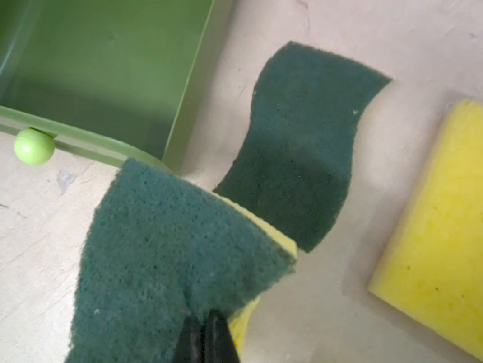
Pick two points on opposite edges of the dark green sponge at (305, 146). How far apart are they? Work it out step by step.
Actual span ≈ 6.2 cm
Opposite edges: (249, 125), (350, 164)
Span in pixels = sqrt((350 - 249)^2 + (164 - 125)^2) = 108 px
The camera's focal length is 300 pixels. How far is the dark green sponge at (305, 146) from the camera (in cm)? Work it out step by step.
Distance from the camera = focal length * actual span / span in pixels = 300 * 6.2 / 108 = 17.2 cm
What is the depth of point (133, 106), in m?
0.236
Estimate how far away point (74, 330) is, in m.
0.110
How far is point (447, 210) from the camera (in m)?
0.160
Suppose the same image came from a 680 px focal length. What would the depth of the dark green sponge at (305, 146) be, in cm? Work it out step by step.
Distance from the camera = focal length * actual span / span in pixels = 680 * 6.2 / 108 = 39.0 cm
